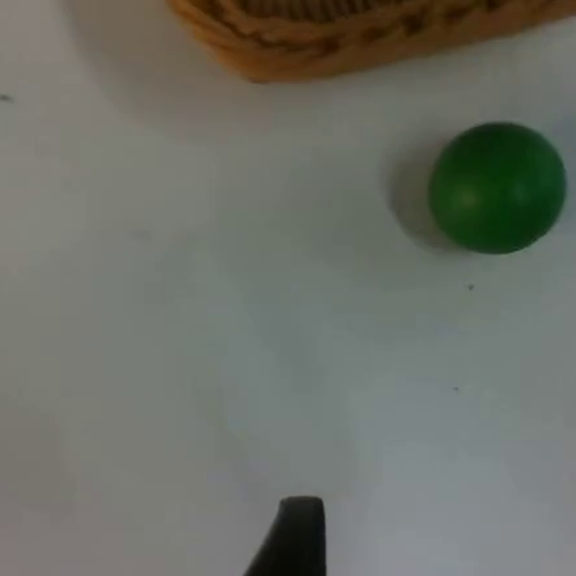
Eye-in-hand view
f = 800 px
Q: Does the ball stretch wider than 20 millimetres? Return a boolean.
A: True
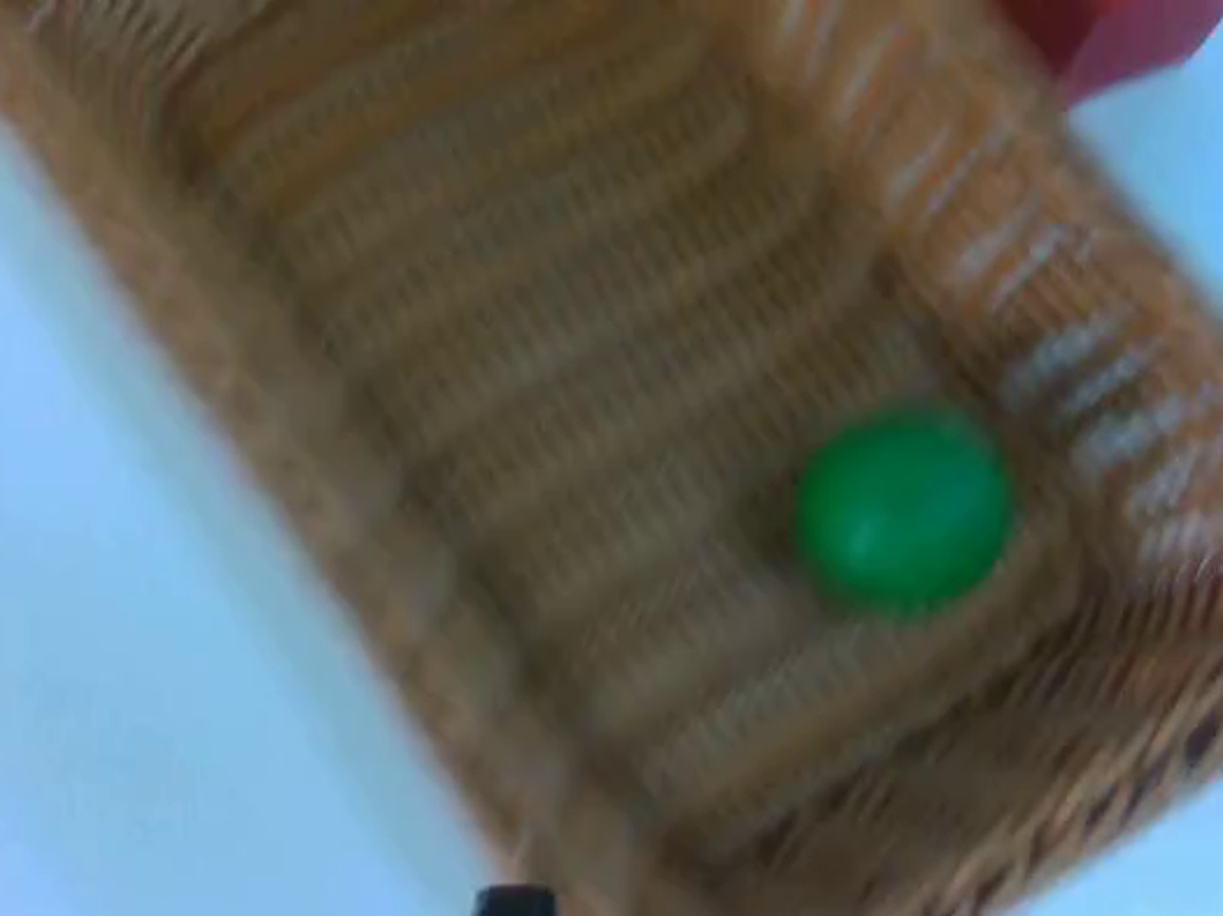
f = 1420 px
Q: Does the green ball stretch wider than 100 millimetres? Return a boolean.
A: False
